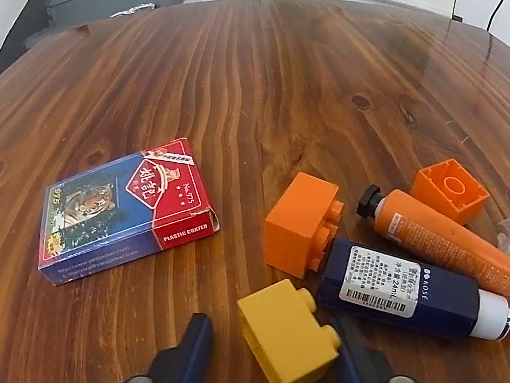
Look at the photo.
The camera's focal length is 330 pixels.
In the picture, is moving to the orange tube from the centre a move away from or towards the left edge?
Away from

If a vertical line swept across the image from left to right, which would it hit last: the yellow block at (288, 342) or the orange tube?
The orange tube

Suppose the picture is drawn on a screen starting at its top row. Which shows up first, the orange tube or the yellow block at (288, 342)?
The orange tube

To drag a selection box from the center of the yellow block at (288, 342) to the center of the orange brick at (300, 227) in top-origin pixel coordinates, would the y displacement be positive or negative?
Negative

